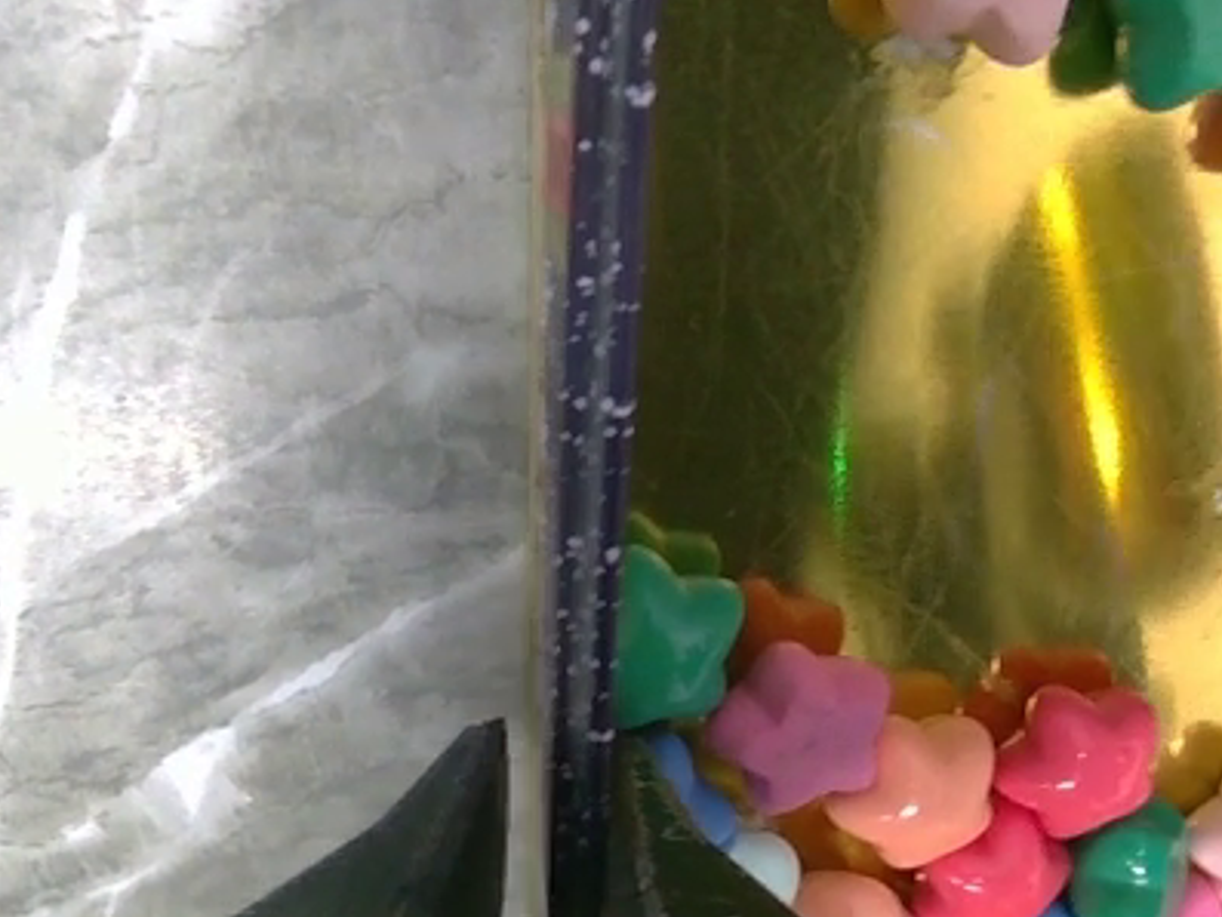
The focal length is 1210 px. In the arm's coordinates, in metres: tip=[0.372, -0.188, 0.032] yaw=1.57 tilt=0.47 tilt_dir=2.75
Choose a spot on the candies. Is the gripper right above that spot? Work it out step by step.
Candies: at (1069, 761)
Going straight down, the gripper lands at: (554, 757)
Gap right in the image ≈ 0.072 m
Gap up in the image ≈ -0.009 m
Image right, in the arm's axes = (cos(yaw), sin(yaw)) = (cos(1.57), sin(1.57)) = (0.001, 1.000)
Image up, in the arm's axes = (-sin(yaw), cos(yaw)) = (-1.000, 0.001)
Move = gap right * image right + gap up * image up = 0.072 * (0.001, 1.000) + (-0.009) * (-1.000, 0.001) = (0.009, 0.072) m
Target = tip + move = (0.372, -0.188) + (0.009, 0.072) = (0.381, -0.116) m
Length of the move = sqrt(0.009^2 + 0.072^2) = 0.073 m
Lined up (within 0.02 m)? 0.073 >= 0.02, so no
